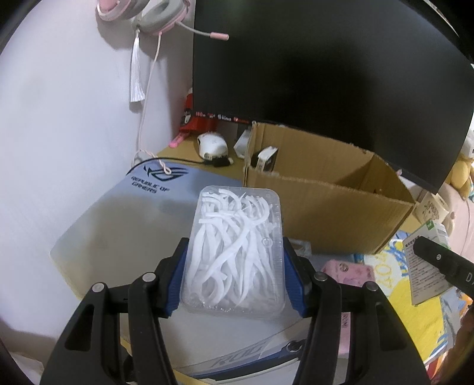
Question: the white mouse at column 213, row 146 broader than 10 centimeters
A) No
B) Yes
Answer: A)

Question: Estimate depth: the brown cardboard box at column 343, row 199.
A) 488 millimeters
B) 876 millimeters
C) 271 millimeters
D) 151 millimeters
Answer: D)

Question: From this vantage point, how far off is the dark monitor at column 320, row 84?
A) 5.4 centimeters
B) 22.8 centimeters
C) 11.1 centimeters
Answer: B)

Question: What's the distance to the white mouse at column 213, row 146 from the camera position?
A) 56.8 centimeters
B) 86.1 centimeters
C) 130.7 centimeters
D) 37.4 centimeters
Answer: D)

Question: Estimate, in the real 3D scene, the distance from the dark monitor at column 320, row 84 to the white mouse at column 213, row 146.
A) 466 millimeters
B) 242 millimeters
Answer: B)

